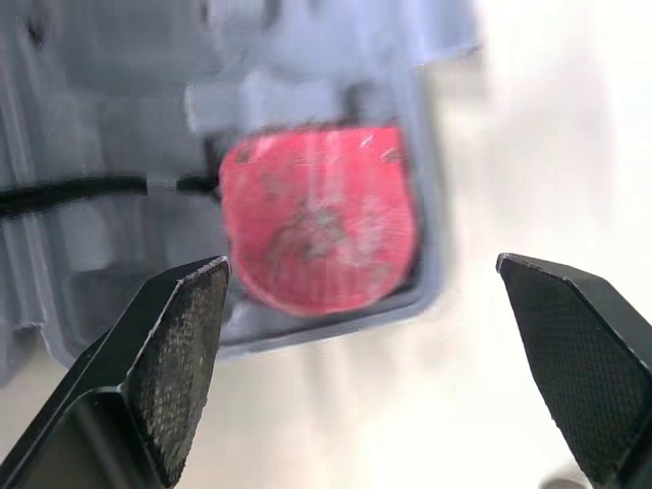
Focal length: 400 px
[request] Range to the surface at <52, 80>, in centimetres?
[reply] 11.0 cm
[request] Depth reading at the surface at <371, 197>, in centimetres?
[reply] 11.7 cm
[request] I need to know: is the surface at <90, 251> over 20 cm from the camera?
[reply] nope
